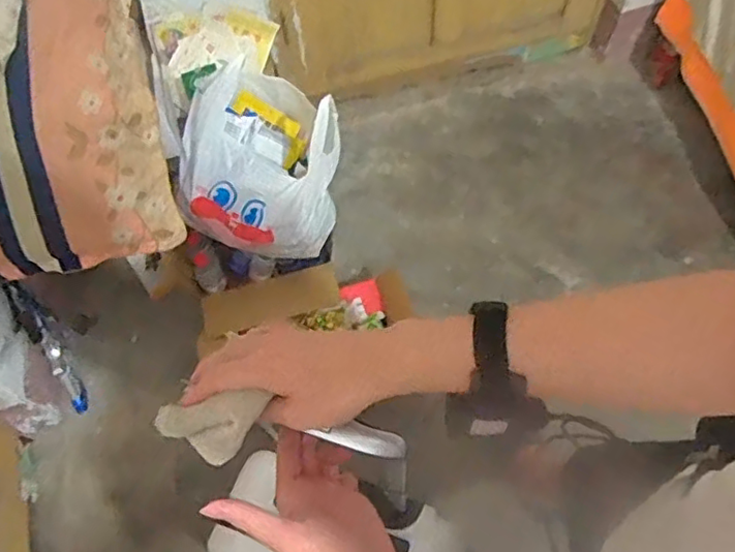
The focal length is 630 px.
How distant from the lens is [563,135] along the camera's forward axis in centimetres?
186.7

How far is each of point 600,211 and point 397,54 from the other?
75.1 cm

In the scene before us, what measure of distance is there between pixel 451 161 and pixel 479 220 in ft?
0.769

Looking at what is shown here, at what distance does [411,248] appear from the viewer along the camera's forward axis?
1.736 metres

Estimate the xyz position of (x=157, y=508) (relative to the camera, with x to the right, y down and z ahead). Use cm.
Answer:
(-46.0, 50.8, 137.7)

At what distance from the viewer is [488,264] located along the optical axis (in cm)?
171.3

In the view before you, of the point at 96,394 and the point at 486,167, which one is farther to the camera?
the point at 486,167

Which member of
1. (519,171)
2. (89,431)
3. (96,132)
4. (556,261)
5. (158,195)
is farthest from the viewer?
(519,171)

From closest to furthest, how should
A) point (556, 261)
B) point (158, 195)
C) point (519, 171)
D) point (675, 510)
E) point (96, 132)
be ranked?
point (675, 510)
point (96, 132)
point (158, 195)
point (556, 261)
point (519, 171)

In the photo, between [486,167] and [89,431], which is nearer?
[89,431]

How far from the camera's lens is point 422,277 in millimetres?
1700

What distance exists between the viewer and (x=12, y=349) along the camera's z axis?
1.343m

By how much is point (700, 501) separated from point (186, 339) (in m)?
1.447

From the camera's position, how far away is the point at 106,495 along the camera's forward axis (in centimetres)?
146.5

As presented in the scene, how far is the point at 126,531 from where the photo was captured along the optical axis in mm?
1360

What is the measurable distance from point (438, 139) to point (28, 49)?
121.2 cm

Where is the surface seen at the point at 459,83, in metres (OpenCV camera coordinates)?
(0.286, -0.601, 1.986)

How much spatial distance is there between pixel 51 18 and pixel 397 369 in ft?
3.300

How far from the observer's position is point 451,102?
2.011 metres

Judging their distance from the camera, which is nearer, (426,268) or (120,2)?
(120,2)

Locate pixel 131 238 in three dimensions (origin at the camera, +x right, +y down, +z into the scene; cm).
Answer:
(-47.1, -7.5, 125.4)

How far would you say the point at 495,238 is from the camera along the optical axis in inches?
68.65

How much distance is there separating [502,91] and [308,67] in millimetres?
620
